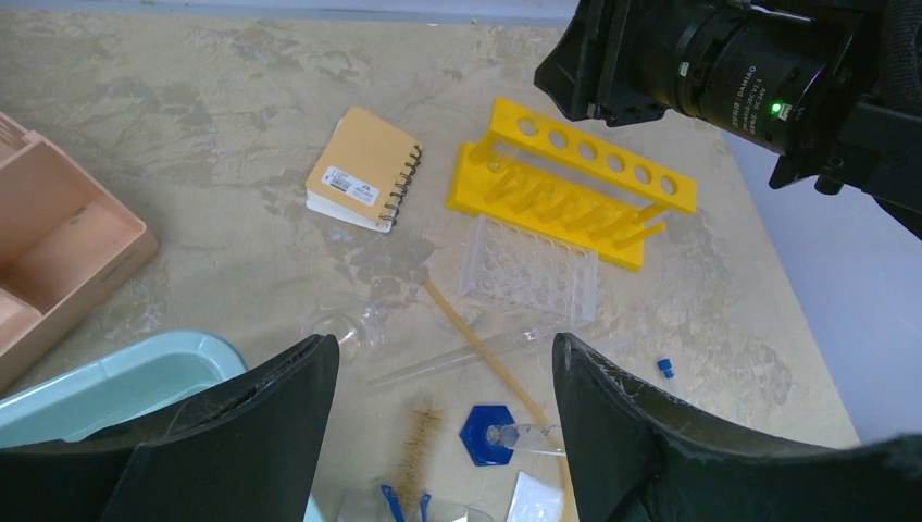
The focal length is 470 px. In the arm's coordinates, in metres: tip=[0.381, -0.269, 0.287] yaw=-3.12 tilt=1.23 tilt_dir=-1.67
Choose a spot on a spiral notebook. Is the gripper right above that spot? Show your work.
Spiral notebook: pixel (360, 178)
Where the gripper would land: (343, 408)
Gap right in the picture ≈ -0.009 m (measured parallel to the ground, though from here the point appears right of the landing spot)
Gap up in the picture ≈ 0.203 m
Picture right, in the arm's axes = (cos(yaw), sin(yaw)) = (cos(-3.12), sin(-3.12)) = (-1.000, -0.022)
Picture up, in the arm's axes = (-sin(yaw), cos(yaw)) = (0.022, -1.000)
Move = gap right · picture right + gap up · picture up = -0.009 · (-1.000, -0.022) + 0.203 · (0.022, -1.000) = (0.013, -0.203) m
New position = tip + move = (0.381, -0.269) + (0.013, -0.203) = (0.394, -0.472) m
Length of the move = √(0.013² + (-0.203)²) = 0.203 m
Lined up (within 0.02 m)? 0.203 ≥ 0.02, so no
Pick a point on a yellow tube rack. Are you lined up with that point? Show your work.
Yellow tube rack: pixel (503, 189)
Where the gripper would land: (343, 408)
Gap right in the picture ≈ 0.133 m
Gap up in the picture ≈ 0.215 m
Picture right, in the arm's axes = (cos(yaw), sin(yaw)) = (cos(-3.12), sin(-3.12)) = (-1.000, -0.022)
Picture up, in the arm's axes = (-sin(yaw), cos(yaw)) = (0.022, -1.000)
Move = gap right · picture right + gap up · picture up = 0.133 · (-1.000, -0.022) + 0.215 · (0.022, -1.000) = (-0.128, -0.218) m
New position = tip + move = (0.381, -0.269) + (-0.128, -0.218) = (0.253, -0.487) m
Length of the move = √((-0.128)² + (-0.218)²) = 0.253 m
Lined up (within 0.02 m)? 0.253 ≥ 0.02, so no
